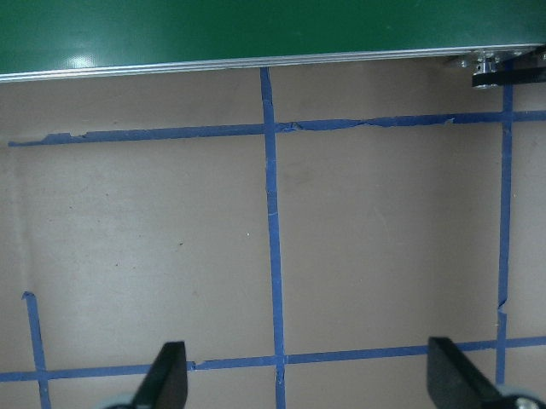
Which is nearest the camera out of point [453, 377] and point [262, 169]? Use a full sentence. In the depth comparison of point [453, 377] and point [262, 169], the closer one is point [453, 377].
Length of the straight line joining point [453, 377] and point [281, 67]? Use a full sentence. The real-world distance between point [453, 377] and point [281, 67] is approximately 322 mm.
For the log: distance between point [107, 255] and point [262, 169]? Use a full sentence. The Euclidean distance from point [107, 255] to point [262, 169] measures 178 mm.
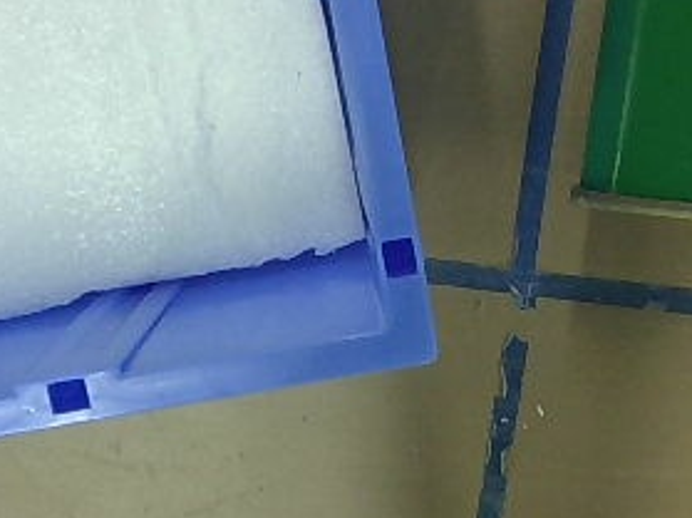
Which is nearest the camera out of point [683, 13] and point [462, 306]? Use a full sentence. In the depth comparison of point [683, 13] and point [462, 306], the closer one is point [683, 13].
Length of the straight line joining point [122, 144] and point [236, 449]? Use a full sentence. The real-world distance between point [122, 144] and point [236, 449] is approximately 133 mm.
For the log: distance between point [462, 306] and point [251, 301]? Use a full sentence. The Euclidean distance from point [462, 306] to point [251, 301] measures 105 mm.
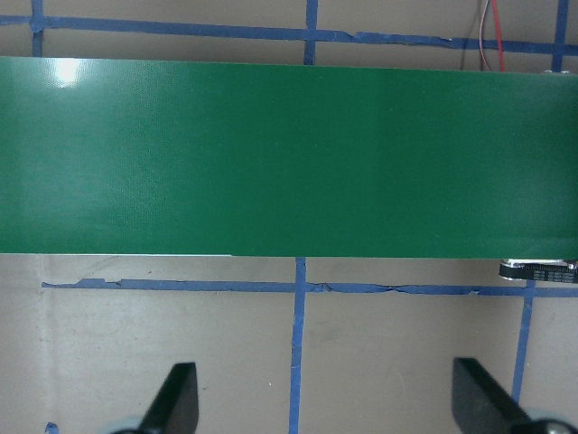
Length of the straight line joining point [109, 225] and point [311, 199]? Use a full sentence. The real-world distance between point [109, 225] and point [311, 199] is approximately 161 mm.
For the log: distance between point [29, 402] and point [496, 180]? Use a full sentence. The Euclidean distance from point [29, 402] to point [496, 180] measures 496 mm.
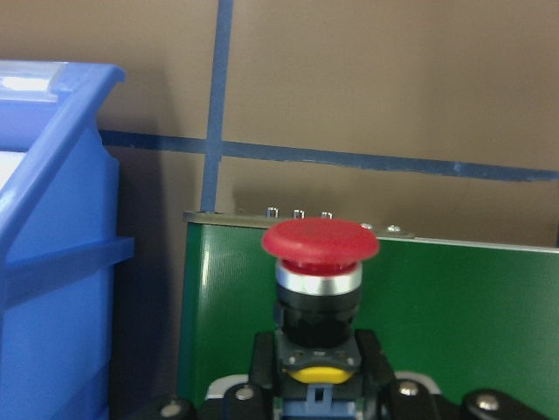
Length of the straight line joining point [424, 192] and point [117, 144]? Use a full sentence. The real-world distance between point [424, 192] and point [117, 144] is approximately 212 mm.
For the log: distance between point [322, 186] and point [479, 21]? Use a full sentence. The Euclidean distance from point [322, 186] to point [479, 21] measures 153 mm.
